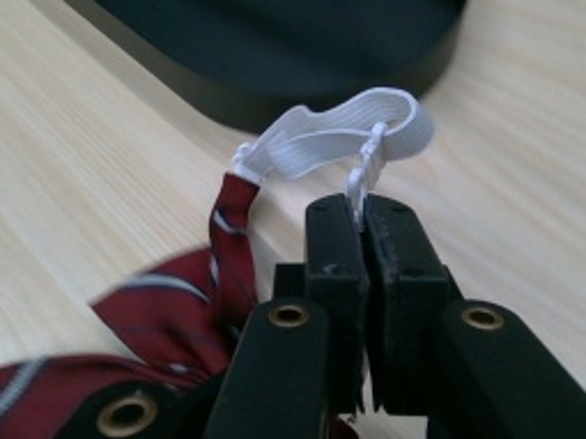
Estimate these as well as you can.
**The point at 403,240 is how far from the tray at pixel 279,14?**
201 mm

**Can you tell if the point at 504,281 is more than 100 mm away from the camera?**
Yes

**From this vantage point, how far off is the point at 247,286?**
176 mm

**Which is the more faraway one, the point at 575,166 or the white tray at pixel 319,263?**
Not in view

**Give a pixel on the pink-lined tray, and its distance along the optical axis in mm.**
Not found

